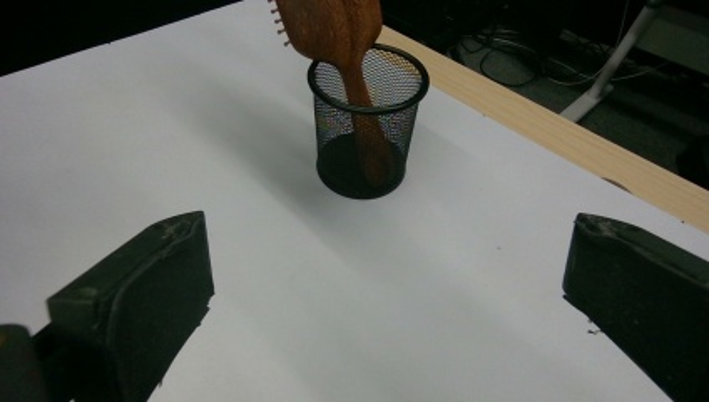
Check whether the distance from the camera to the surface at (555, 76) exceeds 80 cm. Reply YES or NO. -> YES.
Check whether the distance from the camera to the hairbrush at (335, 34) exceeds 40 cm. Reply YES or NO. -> NO.
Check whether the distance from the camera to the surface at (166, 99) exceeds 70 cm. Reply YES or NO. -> NO.
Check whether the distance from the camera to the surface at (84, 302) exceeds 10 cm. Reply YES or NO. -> NO.
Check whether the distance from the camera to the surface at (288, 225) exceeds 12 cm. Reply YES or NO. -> YES.
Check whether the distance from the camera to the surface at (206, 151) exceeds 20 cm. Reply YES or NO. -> YES.
